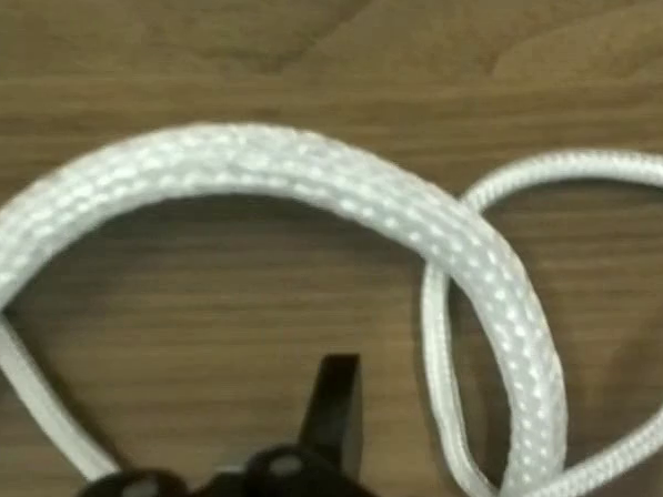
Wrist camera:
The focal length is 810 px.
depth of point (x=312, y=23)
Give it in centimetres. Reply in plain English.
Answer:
17 cm, roughly.
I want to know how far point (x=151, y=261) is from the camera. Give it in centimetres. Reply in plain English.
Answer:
About 19 cm from the camera.
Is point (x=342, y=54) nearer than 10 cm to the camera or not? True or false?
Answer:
false
